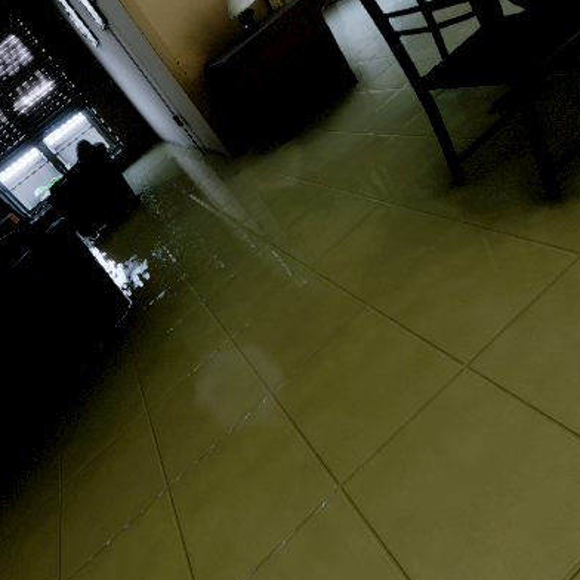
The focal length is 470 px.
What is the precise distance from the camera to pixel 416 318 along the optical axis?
5.50 ft

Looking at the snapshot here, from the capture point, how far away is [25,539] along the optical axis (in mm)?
1994

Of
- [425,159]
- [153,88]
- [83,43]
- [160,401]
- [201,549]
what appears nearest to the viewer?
[201,549]

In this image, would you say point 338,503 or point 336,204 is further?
point 336,204

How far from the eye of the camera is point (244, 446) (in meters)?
1.69

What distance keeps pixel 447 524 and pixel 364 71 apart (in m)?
3.81

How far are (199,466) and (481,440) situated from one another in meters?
0.98

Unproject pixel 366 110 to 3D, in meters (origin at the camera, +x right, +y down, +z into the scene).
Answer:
(0.54, -1.31, 3.38)

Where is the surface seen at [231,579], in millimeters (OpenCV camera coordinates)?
(-167, 795, 1364)

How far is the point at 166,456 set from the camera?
1.88 metres

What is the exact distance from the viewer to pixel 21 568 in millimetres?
1875

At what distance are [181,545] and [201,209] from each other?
2.77 metres

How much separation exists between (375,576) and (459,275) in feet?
3.22

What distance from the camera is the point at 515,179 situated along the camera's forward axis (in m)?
1.92

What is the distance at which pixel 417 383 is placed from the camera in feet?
4.87

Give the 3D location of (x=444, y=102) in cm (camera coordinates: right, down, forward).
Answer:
(89, -110, 276)

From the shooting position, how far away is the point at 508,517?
111 centimetres

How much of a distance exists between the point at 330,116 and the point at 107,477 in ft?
9.79

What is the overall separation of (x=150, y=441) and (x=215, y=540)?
2.12ft

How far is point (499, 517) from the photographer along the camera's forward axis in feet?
3.68

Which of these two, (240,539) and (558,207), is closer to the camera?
(240,539)

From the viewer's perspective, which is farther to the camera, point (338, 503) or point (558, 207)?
point (558, 207)

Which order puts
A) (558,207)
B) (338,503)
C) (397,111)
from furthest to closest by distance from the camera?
(397,111), (558,207), (338,503)
